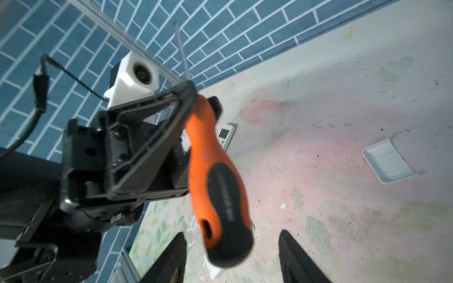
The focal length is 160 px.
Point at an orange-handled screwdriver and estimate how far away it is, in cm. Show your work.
Position in the image: (216, 185)
Endpoints: (188, 187), (239, 174)
Apparent size = sqrt((239 - 188)^2 + (187 - 174)^2) = 53 px
Physical size: about 2.9 cm
Distance from the camera = focal length * physical size / apparent size = 160 * 2.9 / 53 = 8.8 cm
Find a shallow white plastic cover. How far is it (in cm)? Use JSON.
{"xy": [392, 169], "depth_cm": 21.8}
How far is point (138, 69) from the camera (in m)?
0.17
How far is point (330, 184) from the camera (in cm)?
26.1
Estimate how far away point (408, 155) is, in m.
0.21
